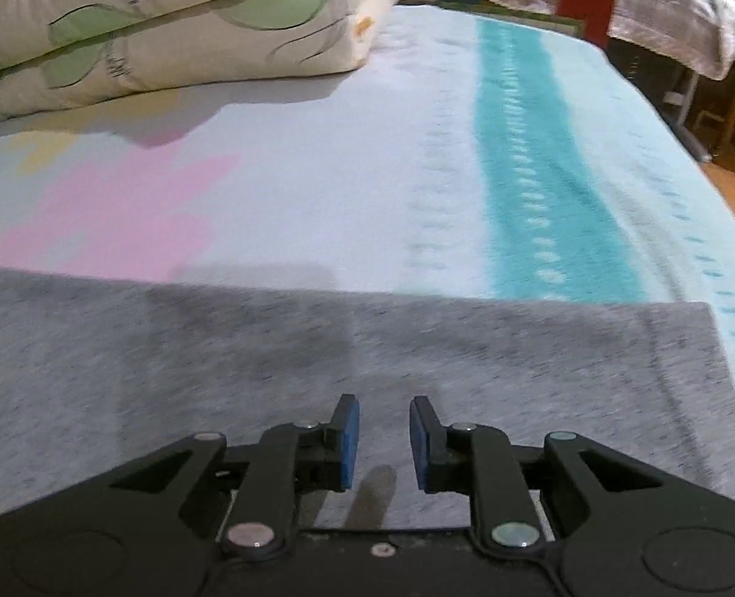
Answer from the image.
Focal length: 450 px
Let me check the distance from the spot at pixel (439, 147) to the spot at pixel (661, 91). Give it in mm. Answer in JSON. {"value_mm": 1262}
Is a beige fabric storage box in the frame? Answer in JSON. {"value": false}
Can you see the bedsheet? Answer in JSON. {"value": true}
